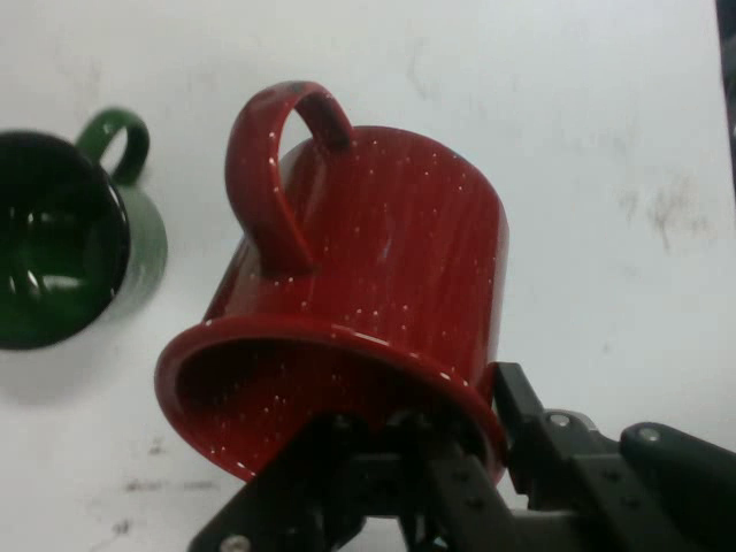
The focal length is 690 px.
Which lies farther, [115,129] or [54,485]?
[54,485]

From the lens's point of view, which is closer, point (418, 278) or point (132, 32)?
point (418, 278)

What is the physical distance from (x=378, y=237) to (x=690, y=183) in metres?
0.277

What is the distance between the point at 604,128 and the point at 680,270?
0.280 ft

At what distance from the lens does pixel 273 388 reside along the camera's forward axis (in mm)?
202

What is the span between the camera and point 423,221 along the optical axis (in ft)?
0.521

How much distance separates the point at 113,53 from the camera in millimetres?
369

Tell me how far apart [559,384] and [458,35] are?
0.193m

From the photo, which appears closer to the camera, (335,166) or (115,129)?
(335,166)

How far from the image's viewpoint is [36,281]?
1.170 ft

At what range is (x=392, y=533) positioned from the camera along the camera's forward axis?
0.372 metres

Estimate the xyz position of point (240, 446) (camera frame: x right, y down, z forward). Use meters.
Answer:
(-0.035, 0.047, 0.192)

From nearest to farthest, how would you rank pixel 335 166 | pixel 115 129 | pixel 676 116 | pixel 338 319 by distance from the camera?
pixel 338 319
pixel 335 166
pixel 115 129
pixel 676 116

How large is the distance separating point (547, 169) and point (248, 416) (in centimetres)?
23.6

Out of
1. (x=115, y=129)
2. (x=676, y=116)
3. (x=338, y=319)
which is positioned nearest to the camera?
(x=338, y=319)

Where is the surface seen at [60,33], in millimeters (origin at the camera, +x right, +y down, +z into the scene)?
(-162, -127, 369)

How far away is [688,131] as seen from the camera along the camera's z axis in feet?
1.209

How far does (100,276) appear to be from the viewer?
364 mm

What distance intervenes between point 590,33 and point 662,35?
0.038m

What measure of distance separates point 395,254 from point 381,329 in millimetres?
21

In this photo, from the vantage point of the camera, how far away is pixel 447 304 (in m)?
0.149

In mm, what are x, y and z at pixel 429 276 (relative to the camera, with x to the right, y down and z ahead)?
(13, 0, 150)

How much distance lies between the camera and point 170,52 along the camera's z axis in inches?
14.52
